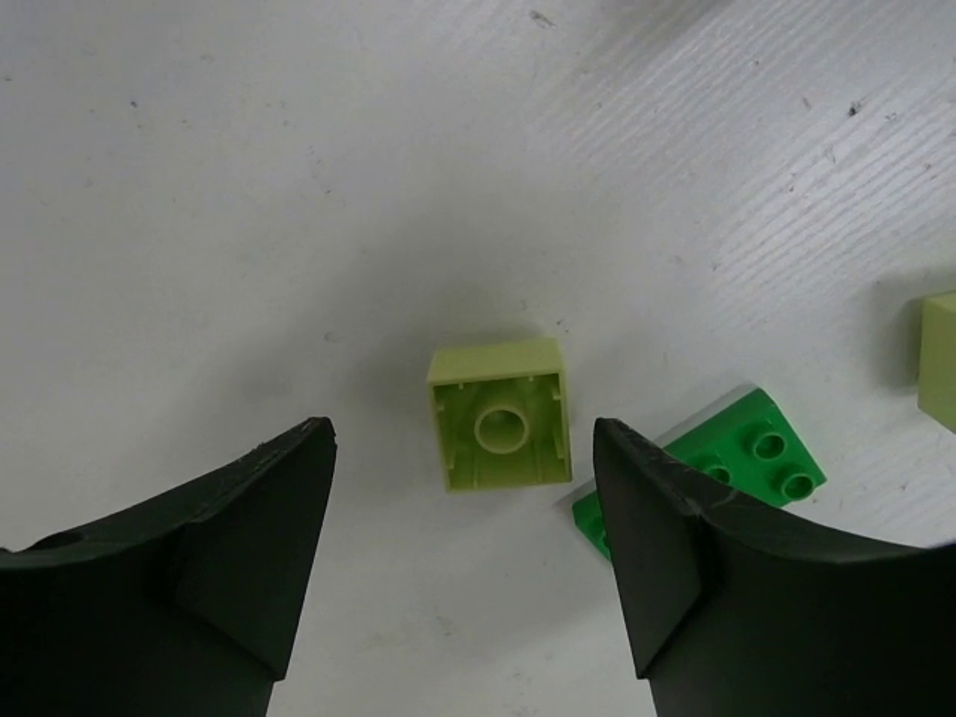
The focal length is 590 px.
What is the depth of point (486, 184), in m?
0.138
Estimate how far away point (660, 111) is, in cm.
13.1
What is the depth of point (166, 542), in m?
0.075
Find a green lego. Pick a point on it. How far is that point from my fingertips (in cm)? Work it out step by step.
Where the fingertips would meet: at (459, 430), depth ≈ 14.9 cm
Green lego: at (499, 407), depth ≈ 13.5 cm
Forward = object depth − fingertip depth = 13.5 − 14.9 = -1.4 cm
Right of the fingertips ≈ 1.0 cm
Down from the fingertips ≈ -0.7 cm
Total distance = √(forward² + right² + down²) = √((-1.4)² + 1.0² + (-0.7)²) = 1.9 cm
